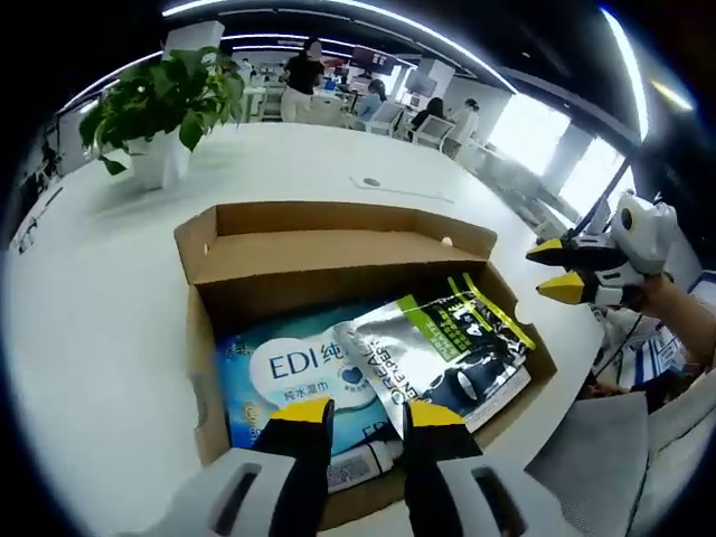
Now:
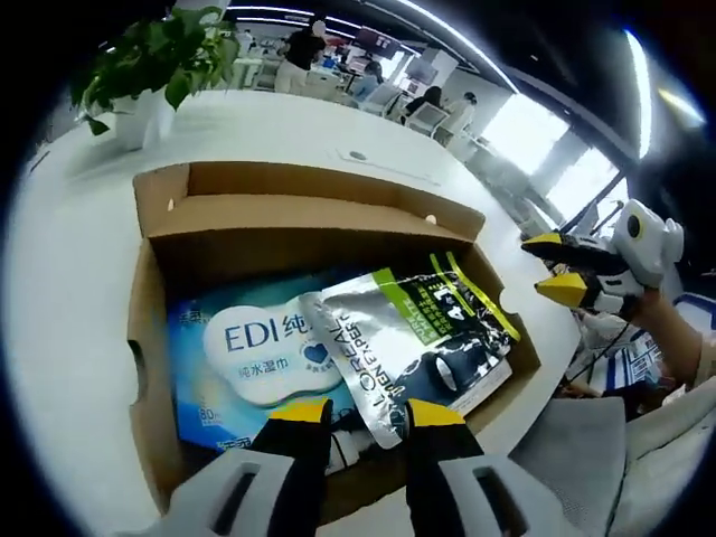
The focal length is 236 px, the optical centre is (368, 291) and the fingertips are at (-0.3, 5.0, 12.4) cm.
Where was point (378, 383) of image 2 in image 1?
[407, 397]
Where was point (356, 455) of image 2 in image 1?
[390, 463]
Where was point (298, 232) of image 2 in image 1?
[328, 271]
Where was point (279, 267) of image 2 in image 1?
[312, 302]
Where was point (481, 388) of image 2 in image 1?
[501, 396]
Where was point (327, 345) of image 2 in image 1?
[361, 368]
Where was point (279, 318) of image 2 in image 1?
[317, 347]
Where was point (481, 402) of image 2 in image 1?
[501, 408]
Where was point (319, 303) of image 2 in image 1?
[352, 331]
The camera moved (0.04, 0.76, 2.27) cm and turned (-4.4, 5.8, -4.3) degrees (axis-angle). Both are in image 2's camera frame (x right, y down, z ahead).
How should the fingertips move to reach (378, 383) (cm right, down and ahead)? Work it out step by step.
Match in image 1: (407, 397)
Lens distortion: small
With the camera's turn undone = (407, 397) rotated by (4.4, -5.8, 4.3) degrees = (375, 377)
Shift in y = 377 - 383 = -6 px, too small to triangulate
Estimated depth ≈ 13.8 cm
Right of the camera ≈ 0.6 cm
Down from the camera ≈ 5.6 cm
From the fingertips = (right, down, depth) - fingertips = (0.6, 5.6, 13.8) - (-0.3, 5.0, 12.4) = (0.9, 0.6, 1.4) cm
Is that point where the fingertips would close? maybe
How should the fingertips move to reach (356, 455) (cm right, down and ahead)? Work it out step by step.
Match in image 1: (390, 463)
Lens distortion: too large to triangulate
Estimated depth ≈ 13.1 cm
Right of the camera ≈ -0.8 cm
Down from the camera ≈ 11.0 cm
From the fingertips = (right, down, depth) - fingertips = (-0.8, 11.0, 13.1) - (-0.3, 5.0, 12.4) = (-0.5, 6.0, 0.7) cm
Is that point where the fingertips would close? no
